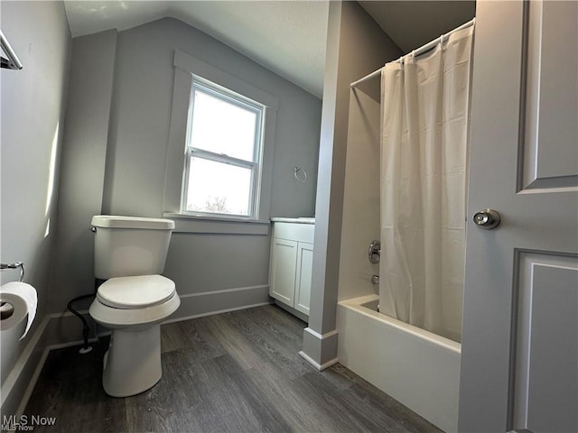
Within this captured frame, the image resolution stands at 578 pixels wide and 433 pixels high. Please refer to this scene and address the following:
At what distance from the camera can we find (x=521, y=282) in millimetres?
627

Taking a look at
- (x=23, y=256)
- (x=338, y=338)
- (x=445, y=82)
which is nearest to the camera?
(x=23, y=256)

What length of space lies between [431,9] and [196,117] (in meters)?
1.79

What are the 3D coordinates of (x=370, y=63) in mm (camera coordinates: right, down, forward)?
(545, -1022, 1556)

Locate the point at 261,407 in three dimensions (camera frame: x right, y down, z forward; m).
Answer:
(-0.12, 0.83, 1.02)

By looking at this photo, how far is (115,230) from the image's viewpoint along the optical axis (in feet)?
4.32

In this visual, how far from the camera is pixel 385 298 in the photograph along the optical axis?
1.32 metres

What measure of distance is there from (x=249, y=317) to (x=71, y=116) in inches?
71.1

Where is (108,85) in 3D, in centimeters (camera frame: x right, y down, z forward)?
(-116, -84, 150)

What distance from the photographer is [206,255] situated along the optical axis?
1.91 m

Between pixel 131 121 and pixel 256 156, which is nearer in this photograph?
pixel 131 121

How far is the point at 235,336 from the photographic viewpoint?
1.59 m

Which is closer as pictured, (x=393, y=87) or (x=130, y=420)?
(x=130, y=420)

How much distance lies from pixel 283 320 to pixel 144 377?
1019mm

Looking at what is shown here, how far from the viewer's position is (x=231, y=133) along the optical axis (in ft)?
6.89

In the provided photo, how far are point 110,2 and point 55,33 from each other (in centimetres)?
40

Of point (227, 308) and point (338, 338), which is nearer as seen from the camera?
point (338, 338)

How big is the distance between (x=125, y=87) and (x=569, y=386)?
7.96 ft

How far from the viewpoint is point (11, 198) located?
2.56 ft

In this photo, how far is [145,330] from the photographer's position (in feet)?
3.63

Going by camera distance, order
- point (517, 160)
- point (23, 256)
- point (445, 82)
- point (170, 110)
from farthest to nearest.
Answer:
point (170, 110)
point (445, 82)
point (23, 256)
point (517, 160)

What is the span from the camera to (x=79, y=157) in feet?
4.68

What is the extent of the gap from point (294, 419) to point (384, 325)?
573mm
